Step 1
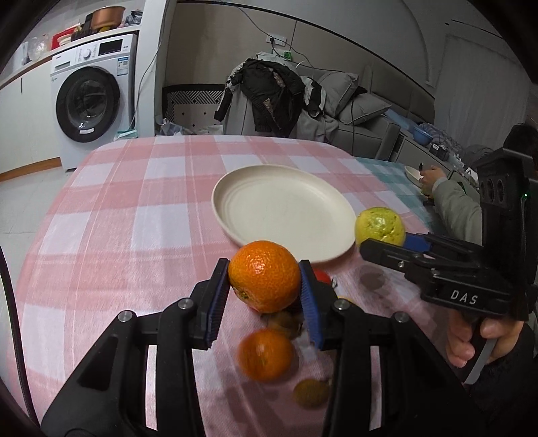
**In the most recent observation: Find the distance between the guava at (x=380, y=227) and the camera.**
15.0 centimetres

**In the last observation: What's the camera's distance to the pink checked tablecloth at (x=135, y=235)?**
21.1 centimetres

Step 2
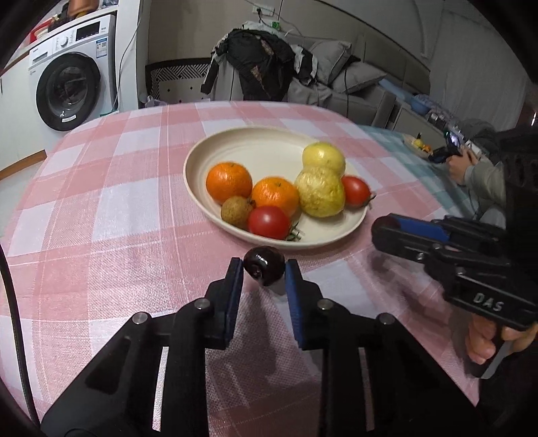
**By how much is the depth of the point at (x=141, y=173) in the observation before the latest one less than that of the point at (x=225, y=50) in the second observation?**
48.6 centimetres

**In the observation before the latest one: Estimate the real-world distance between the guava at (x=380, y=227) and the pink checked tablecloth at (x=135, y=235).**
25.7 centimetres

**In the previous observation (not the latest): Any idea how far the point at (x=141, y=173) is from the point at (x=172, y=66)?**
147.9 centimetres

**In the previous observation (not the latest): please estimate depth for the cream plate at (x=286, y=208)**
29.5 centimetres

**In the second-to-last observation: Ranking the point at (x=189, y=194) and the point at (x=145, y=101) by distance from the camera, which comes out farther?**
The point at (x=145, y=101)

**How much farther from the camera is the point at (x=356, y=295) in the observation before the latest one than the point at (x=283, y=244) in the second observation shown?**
5.8 centimetres

